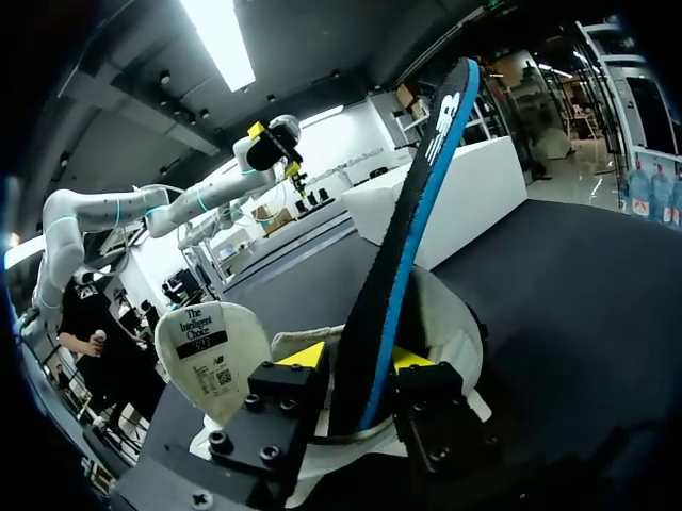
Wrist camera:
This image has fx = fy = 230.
(1) Let me know the depth of the spot at pixel 273,197.
Solution: 4.24 m.
(2) does the camera sit more than 0.05 m from the spot at pixel 191,385
Solution: Yes.
(3) The spot at pixel 508,415 and the spot at pixel 347,78: distance?
Solution: 5.73 m.
